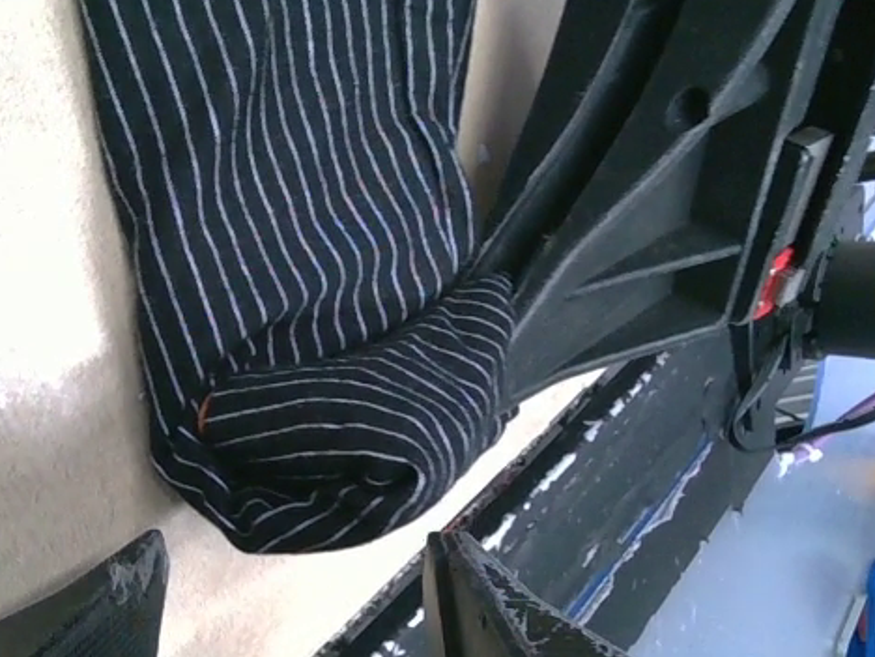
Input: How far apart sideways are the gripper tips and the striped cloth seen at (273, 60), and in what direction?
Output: It's 0.8 centimetres left.
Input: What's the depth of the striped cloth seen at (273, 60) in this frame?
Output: About 15.9 centimetres.
